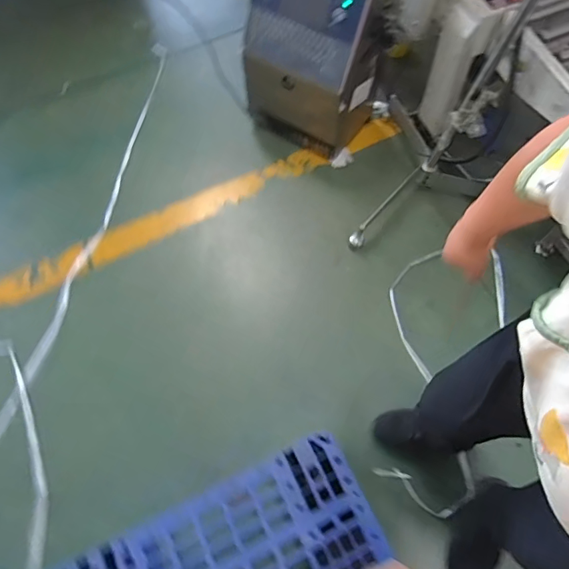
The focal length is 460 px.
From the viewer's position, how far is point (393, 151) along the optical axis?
1.543 meters

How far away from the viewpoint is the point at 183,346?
127.2 cm

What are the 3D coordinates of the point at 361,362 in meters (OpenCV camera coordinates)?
(0.209, 0.211, 1.242)

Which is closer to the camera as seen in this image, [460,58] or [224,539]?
[224,539]

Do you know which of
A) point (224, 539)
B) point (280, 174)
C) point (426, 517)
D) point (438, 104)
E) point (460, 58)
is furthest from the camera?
point (280, 174)

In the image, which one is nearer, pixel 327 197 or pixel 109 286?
pixel 109 286

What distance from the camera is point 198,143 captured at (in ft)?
5.519

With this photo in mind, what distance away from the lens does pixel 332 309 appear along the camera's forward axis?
130.4 cm

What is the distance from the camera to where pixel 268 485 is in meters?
1.001

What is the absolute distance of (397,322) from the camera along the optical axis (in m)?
1.292

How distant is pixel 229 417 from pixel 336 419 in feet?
0.941

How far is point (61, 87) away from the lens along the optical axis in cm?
164.6

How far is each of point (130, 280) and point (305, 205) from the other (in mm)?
571

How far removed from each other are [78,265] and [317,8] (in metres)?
0.978

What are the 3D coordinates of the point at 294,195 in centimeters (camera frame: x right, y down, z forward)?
(3.3, -28.6, 144.7)

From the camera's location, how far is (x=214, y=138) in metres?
1.699

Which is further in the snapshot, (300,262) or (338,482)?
(300,262)

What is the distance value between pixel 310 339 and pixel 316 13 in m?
0.873

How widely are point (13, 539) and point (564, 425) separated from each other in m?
1.401

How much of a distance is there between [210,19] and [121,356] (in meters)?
1.361

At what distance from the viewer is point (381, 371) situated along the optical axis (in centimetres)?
122.4

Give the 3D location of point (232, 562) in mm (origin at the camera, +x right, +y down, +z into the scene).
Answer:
(-104, 552, 934)

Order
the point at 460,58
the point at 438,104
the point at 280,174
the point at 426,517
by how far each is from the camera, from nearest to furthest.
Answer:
the point at 426,517 < the point at 460,58 < the point at 438,104 < the point at 280,174
